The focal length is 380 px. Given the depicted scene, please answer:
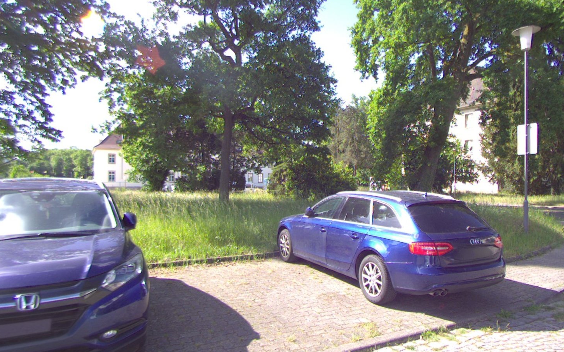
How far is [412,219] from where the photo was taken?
15.4 feet

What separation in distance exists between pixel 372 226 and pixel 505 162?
36766mm

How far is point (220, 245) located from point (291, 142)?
22.3 metres

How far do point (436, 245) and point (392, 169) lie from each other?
23.7 m

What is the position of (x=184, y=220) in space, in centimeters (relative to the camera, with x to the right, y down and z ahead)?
(-222, 97, 883)

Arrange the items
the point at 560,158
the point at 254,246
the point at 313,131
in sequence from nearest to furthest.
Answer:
the point at 254,246 → the point at 313,131 → the point at 560,158

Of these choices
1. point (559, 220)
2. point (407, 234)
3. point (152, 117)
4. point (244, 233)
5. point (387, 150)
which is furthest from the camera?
point (387, 150)

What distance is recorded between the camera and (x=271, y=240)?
29.0ft

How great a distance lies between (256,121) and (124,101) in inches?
1413

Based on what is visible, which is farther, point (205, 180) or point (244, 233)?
point (205, 180)

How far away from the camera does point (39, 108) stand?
955 inches

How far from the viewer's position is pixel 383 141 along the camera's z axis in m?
21.3

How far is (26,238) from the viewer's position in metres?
3.40

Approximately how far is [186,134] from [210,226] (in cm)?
4012

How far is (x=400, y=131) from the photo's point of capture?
67.8 feet

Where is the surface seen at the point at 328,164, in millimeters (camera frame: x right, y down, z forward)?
(3592, -852, 29187)

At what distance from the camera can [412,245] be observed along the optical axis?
4581mm

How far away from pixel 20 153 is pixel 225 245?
25.0 m

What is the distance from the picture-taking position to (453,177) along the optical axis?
45.1m

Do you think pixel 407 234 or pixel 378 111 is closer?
pixel 407 234

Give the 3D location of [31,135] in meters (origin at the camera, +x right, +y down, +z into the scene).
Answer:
(-16.84, -2.64, 26.66)

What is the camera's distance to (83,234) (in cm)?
369

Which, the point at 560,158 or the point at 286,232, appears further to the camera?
the point at 560,158
